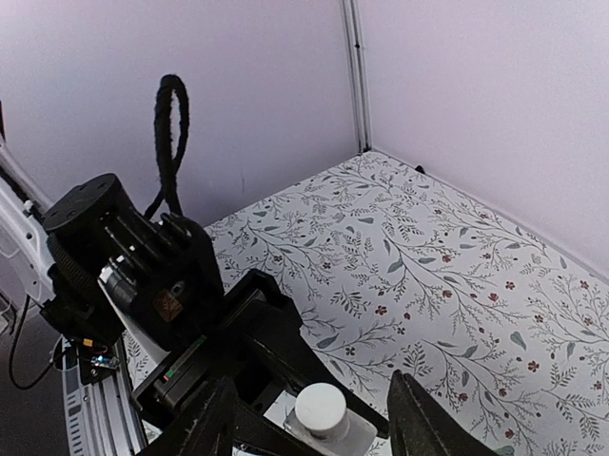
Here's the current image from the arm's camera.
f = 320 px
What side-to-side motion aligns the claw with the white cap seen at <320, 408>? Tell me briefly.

Should be 0.3 cm to the right.

